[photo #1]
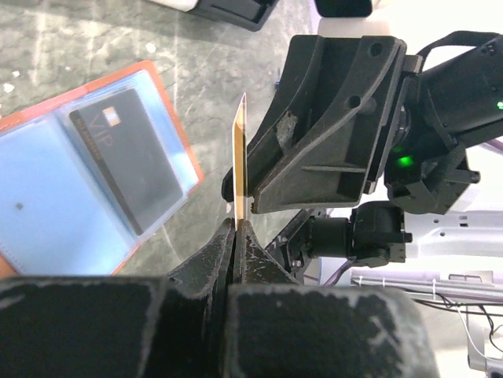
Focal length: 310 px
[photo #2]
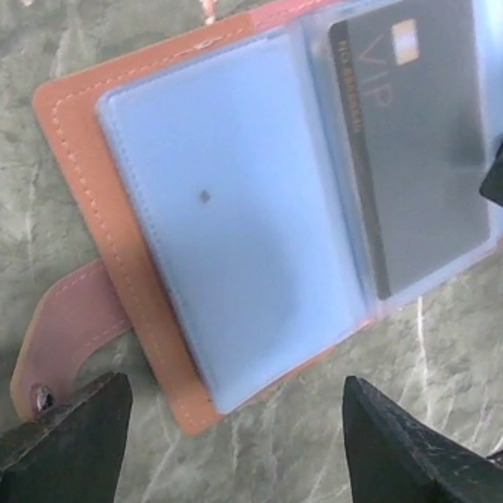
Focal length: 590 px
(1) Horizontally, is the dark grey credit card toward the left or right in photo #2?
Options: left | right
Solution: right
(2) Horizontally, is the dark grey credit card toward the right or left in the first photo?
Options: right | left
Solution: left
